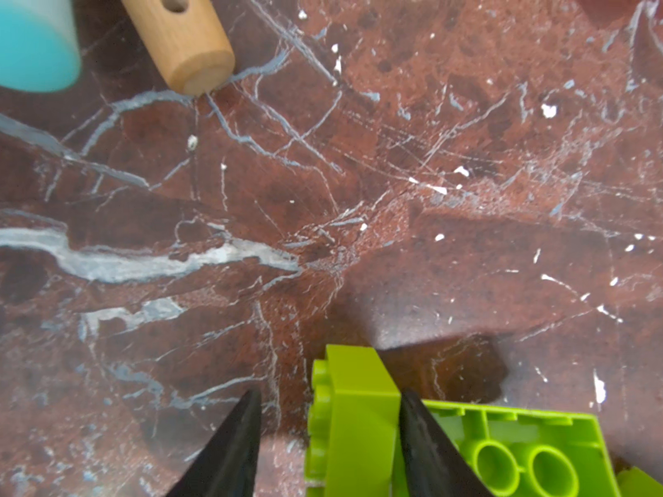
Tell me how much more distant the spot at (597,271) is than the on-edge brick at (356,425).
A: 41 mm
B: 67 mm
A: 41 mm
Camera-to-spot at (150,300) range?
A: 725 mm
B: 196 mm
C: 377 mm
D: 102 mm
D: 102 mm
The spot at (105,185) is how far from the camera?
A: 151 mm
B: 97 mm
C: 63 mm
B: 97 mm
